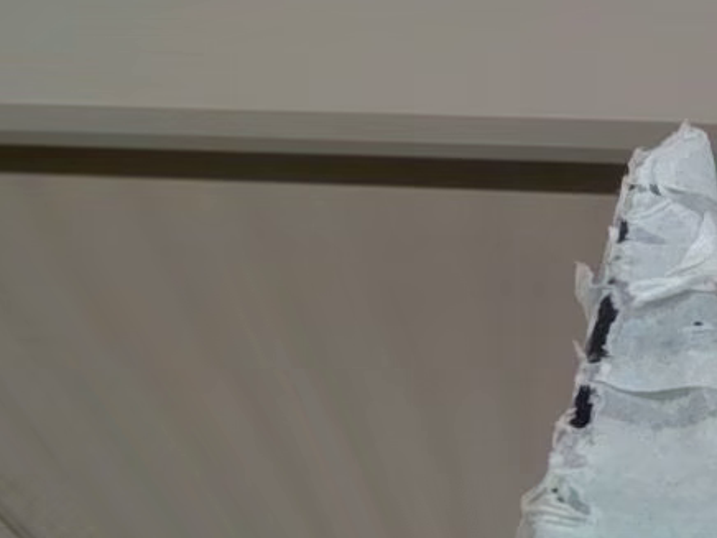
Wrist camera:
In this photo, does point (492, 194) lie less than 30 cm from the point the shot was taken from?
no
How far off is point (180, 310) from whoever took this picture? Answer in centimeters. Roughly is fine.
Close to 49 cm.
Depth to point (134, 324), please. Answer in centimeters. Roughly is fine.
Estimated at 51 cm.
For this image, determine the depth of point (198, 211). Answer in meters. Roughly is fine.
Looks like 0.43 m.
